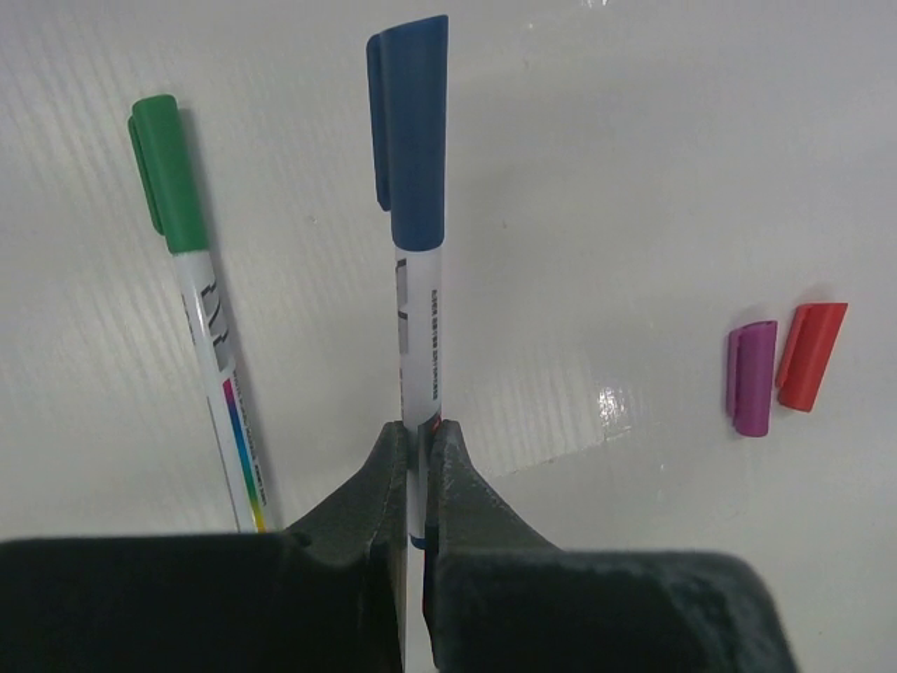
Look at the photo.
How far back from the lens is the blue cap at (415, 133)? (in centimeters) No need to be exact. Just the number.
10
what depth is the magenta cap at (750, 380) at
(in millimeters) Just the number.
193
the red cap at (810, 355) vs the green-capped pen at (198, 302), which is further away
red cap
